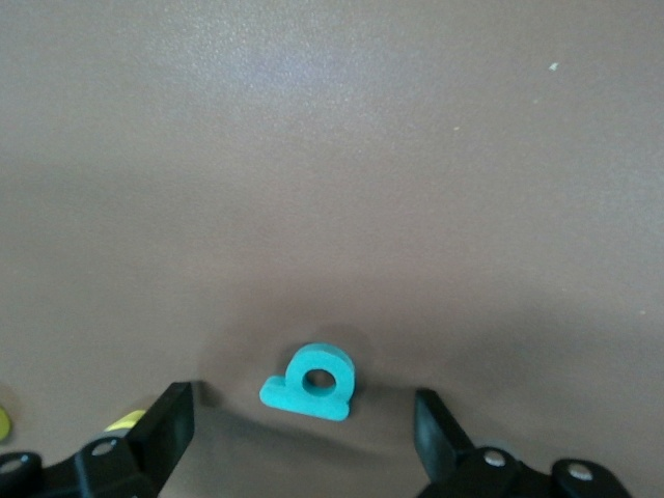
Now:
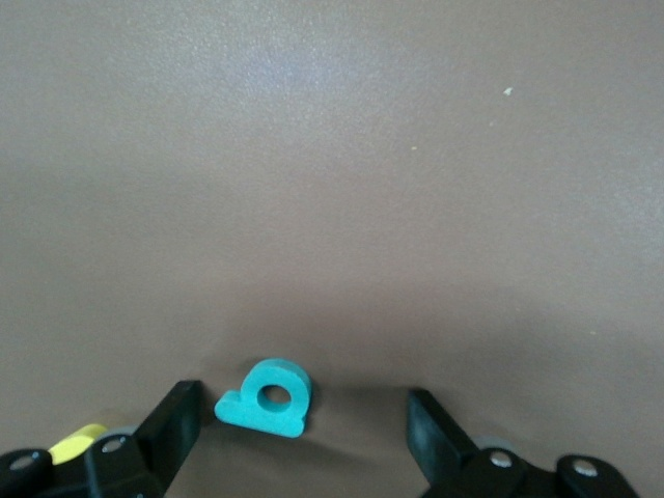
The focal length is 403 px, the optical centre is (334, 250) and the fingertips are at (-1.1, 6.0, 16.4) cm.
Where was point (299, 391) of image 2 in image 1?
[344, 375]
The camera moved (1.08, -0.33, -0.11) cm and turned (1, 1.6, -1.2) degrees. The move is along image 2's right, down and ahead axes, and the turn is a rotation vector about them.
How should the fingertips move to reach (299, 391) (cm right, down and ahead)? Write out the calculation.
Same point in image 1: (344, 375)
Lens distortion: small
Without the rotation = (344, 375) rotated by (-1, -1.6, 1.2) degrees = (330, 383)
Parallax in x = 330 - 299 = 31 px
Pixels from centre = 330 - 334 = -4 px
Depth = (focal length · move right - pixels from centre · move ahead) / parallax = (403 · 1.08 - (-4) · (-0.11)) / 31 = (435.24 - 0.44) / 31 = 434.8 / 31 = 14.0 cm
Right of the camera = (x - centre x) · depth / focal length = (299 - 334) · 14.0 / 403 = -1.2 cm
Down from the camera = (y - centre y) · depth / focal length = (391 - 250) · 14.0 / 403 = 4.9 cm
From the fingertips = (right, down, depth) - fingertips = (-1.2, 4.9, 14.0) - (-1.1, 6.0, 16.4) = (-0.1, -1.1, -2.4) cm
If I closed now, would that point be between the fingertips? maybe
